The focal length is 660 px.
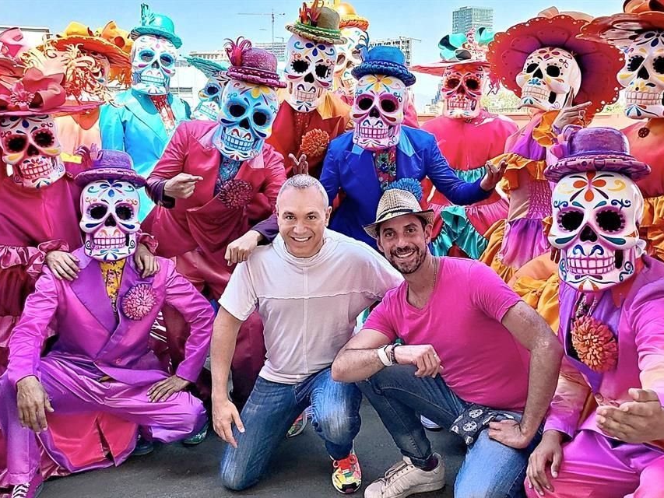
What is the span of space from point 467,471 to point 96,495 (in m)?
1.55

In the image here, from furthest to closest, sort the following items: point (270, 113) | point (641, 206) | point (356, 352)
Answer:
point (270, 113), point (356, 352), point (641, 206)

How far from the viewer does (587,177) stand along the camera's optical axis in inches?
83.6

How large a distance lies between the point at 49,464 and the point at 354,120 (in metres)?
2.26

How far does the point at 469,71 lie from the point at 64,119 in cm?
301

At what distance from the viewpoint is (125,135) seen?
16.3 ft

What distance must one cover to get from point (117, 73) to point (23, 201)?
2.60 meters

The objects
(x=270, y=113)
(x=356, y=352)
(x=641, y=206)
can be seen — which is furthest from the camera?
(x=270, y=113)

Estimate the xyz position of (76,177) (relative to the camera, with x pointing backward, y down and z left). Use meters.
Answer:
(-2.96, -0.32, 1.15)

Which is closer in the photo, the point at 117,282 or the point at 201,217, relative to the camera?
the point at 117,282

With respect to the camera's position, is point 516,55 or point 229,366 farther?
point 516,55

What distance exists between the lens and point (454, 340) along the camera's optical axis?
2.53 metres

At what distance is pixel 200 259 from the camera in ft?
11.9

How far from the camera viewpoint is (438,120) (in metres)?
4.61

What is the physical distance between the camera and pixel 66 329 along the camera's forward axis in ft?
9.62

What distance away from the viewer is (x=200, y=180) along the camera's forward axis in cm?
340

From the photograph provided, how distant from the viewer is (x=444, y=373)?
2.61 metres

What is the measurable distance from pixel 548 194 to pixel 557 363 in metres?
1.17

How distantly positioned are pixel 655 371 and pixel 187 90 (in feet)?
35.7

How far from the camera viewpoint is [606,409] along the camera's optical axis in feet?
5.69

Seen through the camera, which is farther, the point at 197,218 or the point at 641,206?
the point at 197,218

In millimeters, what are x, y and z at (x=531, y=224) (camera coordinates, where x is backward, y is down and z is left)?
(-3270, -121, -982)

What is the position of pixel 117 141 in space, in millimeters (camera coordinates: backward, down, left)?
(-4955, -814, 1615)
